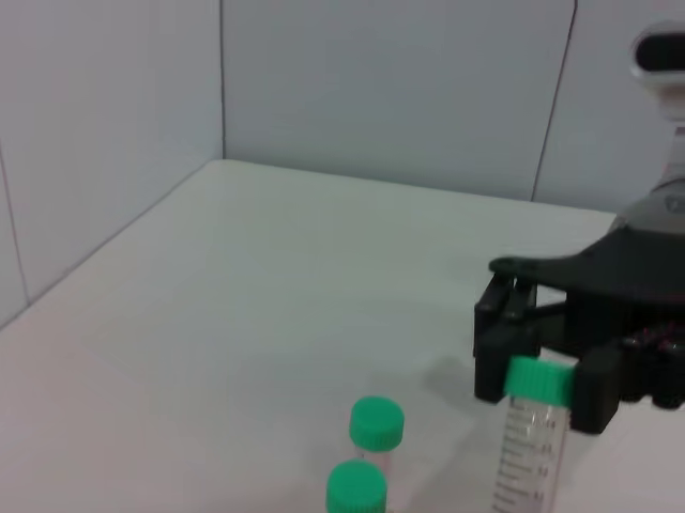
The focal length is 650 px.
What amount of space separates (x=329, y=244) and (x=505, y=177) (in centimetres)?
26.4

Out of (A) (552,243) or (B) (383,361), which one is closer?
(B) (383,361)

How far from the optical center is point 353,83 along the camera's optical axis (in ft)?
2.42

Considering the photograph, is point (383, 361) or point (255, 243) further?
point (255, 243)

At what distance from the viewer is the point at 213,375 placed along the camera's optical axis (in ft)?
1.45

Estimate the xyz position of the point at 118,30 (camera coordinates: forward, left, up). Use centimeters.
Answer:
(53.1, 17.5, 18.5)

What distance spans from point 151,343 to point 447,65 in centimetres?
44.6

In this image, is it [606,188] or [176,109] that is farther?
[606,188]

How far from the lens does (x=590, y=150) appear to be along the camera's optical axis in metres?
0.74

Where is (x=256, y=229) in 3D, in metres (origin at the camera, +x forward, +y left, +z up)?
(0.638, 0.077, 0.029)

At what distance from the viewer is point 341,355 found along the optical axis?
0.47m

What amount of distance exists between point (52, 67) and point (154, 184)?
19.9 centimetres

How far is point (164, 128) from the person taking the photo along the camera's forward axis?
64.6 centimetres

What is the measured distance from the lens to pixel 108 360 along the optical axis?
44.6cm

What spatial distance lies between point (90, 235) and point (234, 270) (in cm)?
12.5

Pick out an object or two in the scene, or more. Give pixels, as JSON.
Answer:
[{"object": "tube", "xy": [524, 454]}]

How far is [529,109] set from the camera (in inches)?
28.55

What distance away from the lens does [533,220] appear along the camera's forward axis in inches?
28.08
